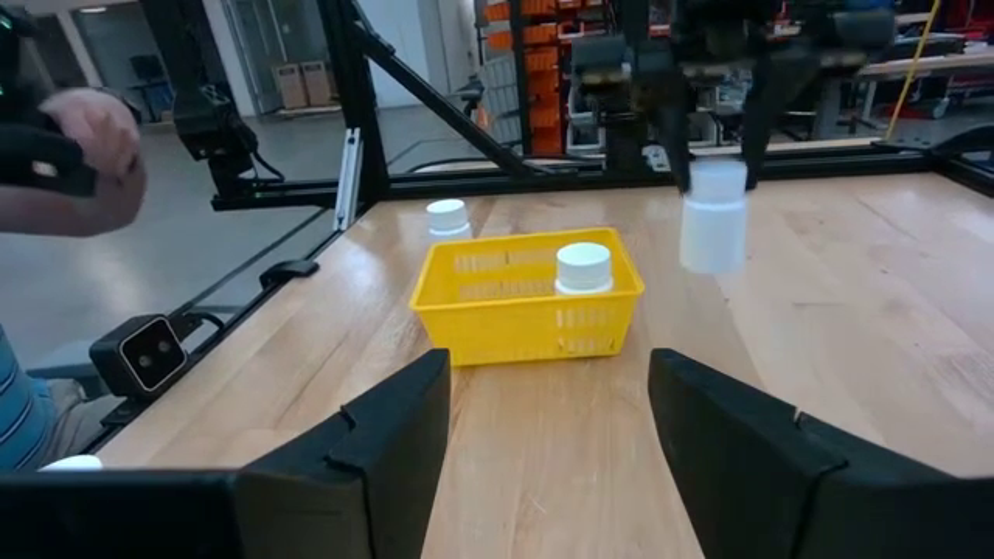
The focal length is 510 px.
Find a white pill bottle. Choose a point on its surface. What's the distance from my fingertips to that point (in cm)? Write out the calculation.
Where the fingertips would meet: pixel (548, 367), depth: about 10.9 cm
White pill bottle: pixel (715, 219), depth: about 32.1 cm
Forward = object depth - fingertip depth = 32.1 - 10.9 = 21.2 cm
Right of the fingertips: about 12.7 cm
Down from the fingertips: about -5.8 cm
Total distance = sqrt(forward^2 + right^2 + down^2) = sqrt(21.2^2 + 12.7^2 + (-5.8)^2) = 25.4 cm
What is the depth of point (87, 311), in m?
2.354
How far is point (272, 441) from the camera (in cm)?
31.8
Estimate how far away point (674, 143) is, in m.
0.321
